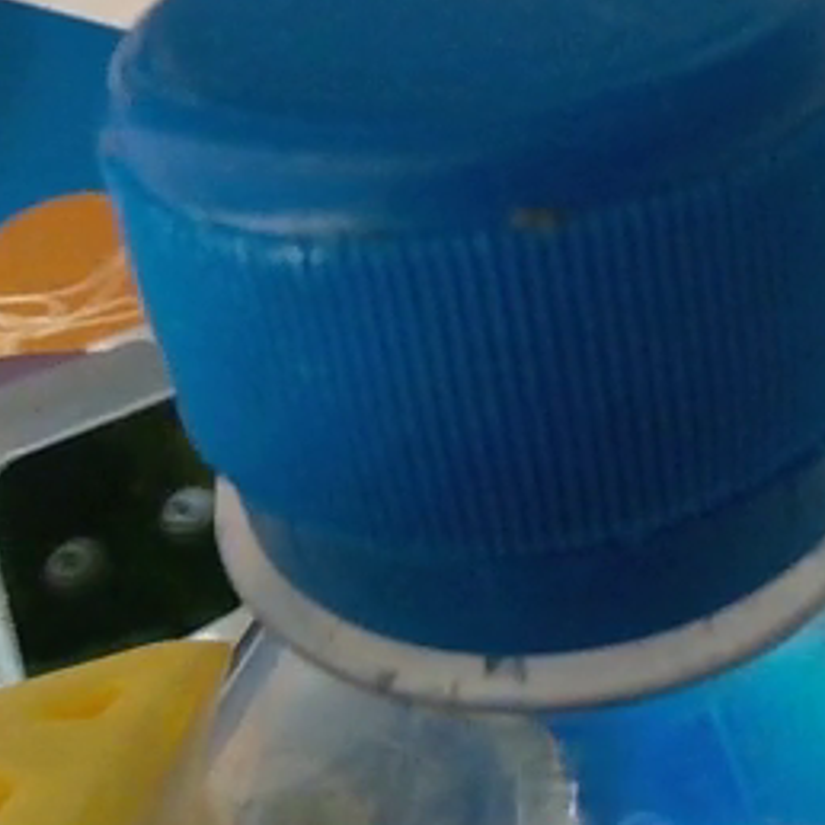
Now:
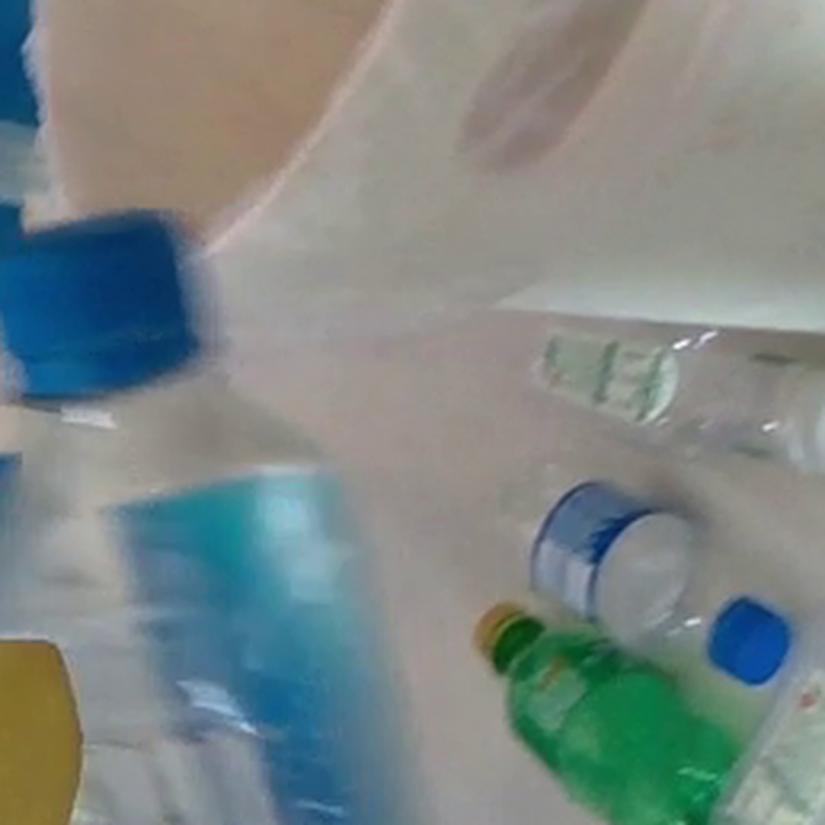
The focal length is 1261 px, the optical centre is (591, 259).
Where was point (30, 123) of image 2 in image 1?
out of view
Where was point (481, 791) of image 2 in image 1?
hidden
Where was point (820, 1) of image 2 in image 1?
out of view
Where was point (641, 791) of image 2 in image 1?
out of view
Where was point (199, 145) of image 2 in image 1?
out of view
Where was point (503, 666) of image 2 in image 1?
hidden
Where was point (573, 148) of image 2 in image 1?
out of view
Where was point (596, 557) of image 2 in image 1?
out of view
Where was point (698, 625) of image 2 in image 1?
out of view
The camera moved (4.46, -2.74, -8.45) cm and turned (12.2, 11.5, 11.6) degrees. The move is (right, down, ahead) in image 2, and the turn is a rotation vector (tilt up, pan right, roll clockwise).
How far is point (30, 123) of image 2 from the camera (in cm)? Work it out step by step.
Match in image 1: out of view, so can't triangulate
Depth by eye: about 96.1 cm
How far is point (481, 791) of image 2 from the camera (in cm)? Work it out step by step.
Match in image 1: hidden, so can't triangulate
Depth by eye: about 63.9 cm
